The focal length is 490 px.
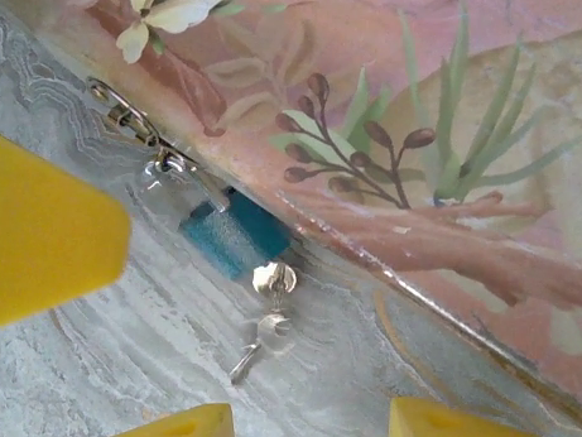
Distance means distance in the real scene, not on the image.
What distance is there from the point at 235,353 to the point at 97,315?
6.1 cm

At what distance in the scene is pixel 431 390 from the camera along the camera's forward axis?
144 mm

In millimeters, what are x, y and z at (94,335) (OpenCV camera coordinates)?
(-75, 45, 189)

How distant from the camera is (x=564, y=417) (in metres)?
0.131

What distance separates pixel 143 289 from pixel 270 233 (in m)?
0.059

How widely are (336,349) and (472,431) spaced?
0.084 meters

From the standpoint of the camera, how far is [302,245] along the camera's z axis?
0.170 metres

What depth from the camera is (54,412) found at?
18.7 centimetres

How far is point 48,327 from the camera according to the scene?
0.198 meters

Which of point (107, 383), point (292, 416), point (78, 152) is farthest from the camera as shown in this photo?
point (78, 152)

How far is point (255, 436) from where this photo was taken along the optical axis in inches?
6.22

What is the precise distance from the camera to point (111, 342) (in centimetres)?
18.6

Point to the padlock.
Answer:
[231, 231]

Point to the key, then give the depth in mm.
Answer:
(255, 347), 166 mm

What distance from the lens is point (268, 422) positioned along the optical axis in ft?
0.518

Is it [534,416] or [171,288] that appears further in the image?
[171,288]

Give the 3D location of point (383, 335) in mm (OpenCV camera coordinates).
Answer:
(29, 37, 153)

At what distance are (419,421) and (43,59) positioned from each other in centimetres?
23.4

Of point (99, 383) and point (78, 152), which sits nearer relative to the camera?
point (99, 383)

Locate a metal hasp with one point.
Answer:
(121,111)
